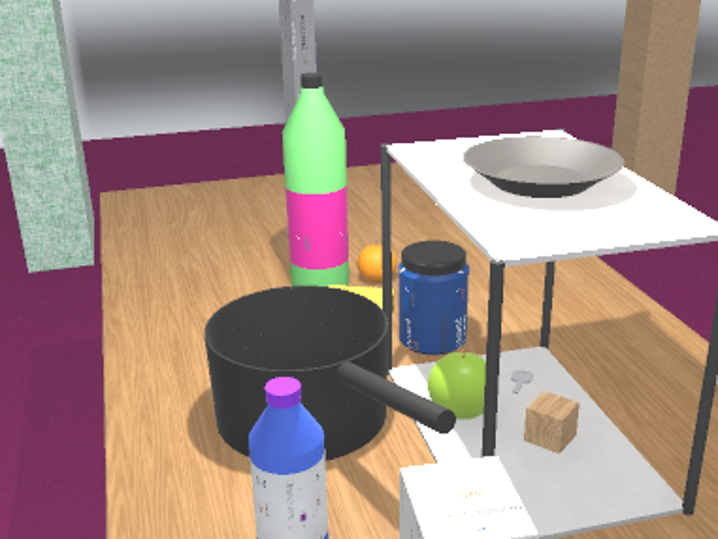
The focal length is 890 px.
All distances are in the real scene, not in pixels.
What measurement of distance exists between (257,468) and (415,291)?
0.397m

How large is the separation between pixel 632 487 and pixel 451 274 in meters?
0.341

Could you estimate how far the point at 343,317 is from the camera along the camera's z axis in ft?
3.486

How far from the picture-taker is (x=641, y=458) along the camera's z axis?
0.918 meters

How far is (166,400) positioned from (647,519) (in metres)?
0.551

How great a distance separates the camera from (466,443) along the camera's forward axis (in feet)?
3.116

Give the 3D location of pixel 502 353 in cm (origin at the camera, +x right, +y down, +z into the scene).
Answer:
(18.2, 10.7, 112.5)

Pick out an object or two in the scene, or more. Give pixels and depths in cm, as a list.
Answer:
- jar (432, 296): 109.5 cm
- bottle (315, 189): 123.9 cm
- block (551, 421): 92.1 cm

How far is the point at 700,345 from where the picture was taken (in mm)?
1142

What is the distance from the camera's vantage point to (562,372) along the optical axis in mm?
1080

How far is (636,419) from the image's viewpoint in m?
0.994

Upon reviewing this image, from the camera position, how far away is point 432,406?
77.0 centimetres

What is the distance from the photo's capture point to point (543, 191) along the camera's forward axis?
80.0 centimetres

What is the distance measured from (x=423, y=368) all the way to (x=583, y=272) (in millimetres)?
389

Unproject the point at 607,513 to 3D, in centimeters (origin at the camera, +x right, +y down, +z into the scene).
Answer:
(23.7, 23.3, 84.2)
